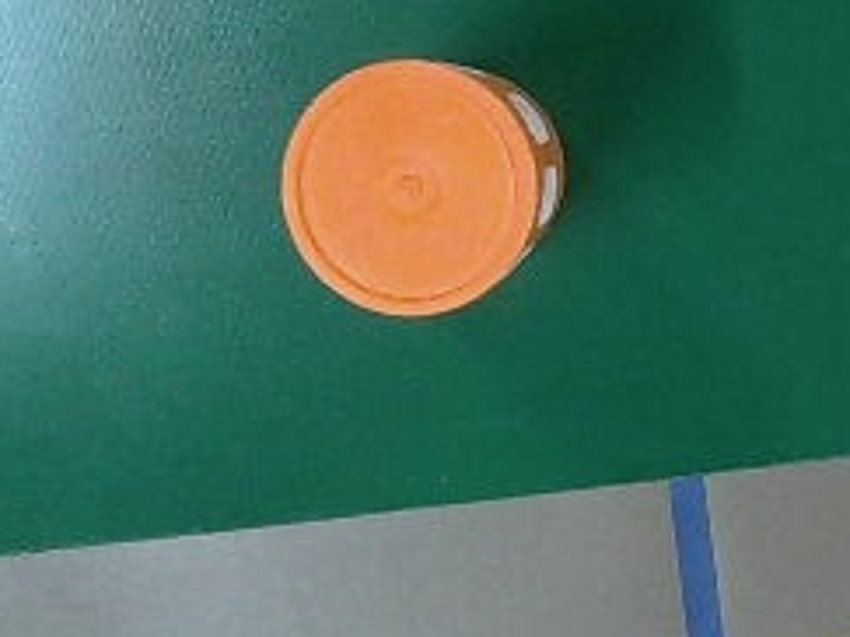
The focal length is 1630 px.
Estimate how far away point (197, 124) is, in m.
0.366
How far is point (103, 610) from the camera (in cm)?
45.2
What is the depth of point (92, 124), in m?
0.366
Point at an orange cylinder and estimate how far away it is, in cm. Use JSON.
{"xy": [425, 162], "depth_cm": 29.7}
